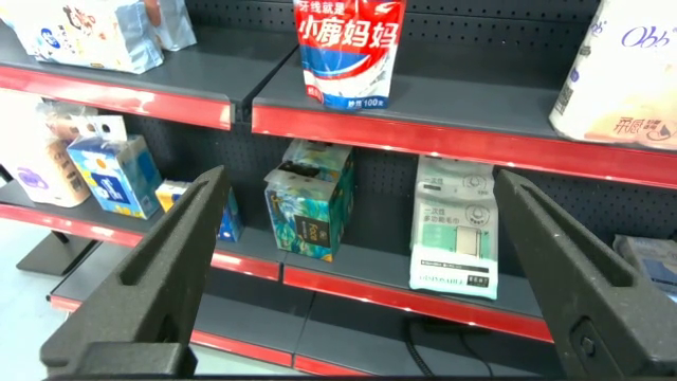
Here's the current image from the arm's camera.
Does the white-green pack lie within pixel columns width / 2 to width?
Yes
If a pan meant to centre the white-green pack went the right way but far too far, which edge of the view would the white-green pack drift toward, left or right?
Left
For someone facing the lens head-on, which arm, left or right, could reach the teal box at 113,163 without crossing their body?
Right
If the robot turns its camera a little to the right, does the teal box at 113,163 move toward the middle of the view?
No
